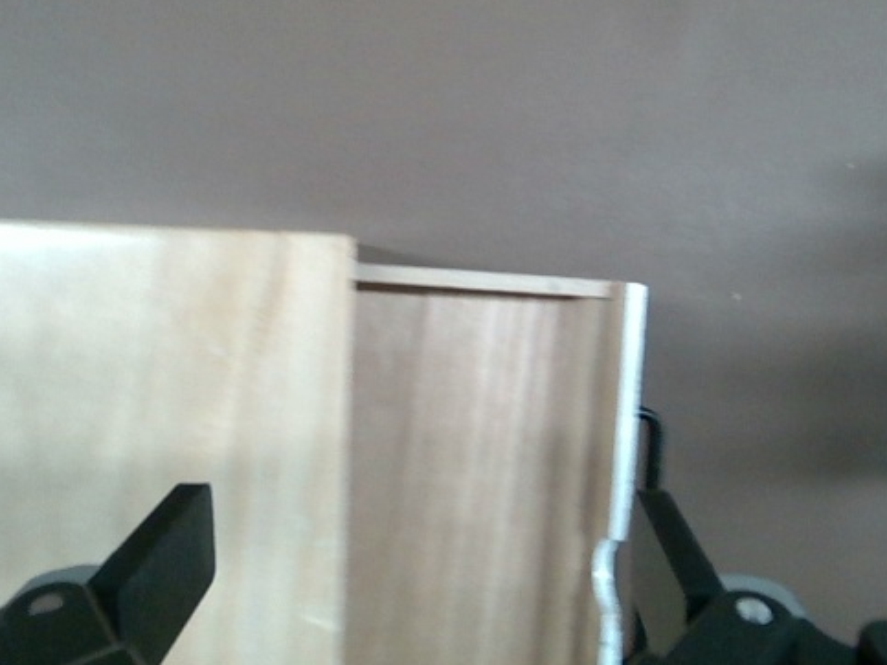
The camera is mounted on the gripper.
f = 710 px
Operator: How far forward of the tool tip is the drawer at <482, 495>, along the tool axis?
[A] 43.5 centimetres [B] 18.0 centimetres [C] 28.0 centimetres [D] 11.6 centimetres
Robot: C
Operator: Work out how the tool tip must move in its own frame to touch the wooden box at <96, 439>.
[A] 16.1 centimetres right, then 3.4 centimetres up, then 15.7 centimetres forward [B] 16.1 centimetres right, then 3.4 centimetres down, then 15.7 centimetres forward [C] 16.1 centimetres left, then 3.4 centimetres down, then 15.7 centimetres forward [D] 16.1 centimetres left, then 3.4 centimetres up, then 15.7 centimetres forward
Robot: C
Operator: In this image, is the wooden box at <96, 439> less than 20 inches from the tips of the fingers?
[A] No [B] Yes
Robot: B
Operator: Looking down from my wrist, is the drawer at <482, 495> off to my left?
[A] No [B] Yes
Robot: A
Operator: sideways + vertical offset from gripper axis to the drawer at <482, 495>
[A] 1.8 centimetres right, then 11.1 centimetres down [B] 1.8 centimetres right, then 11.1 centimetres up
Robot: A
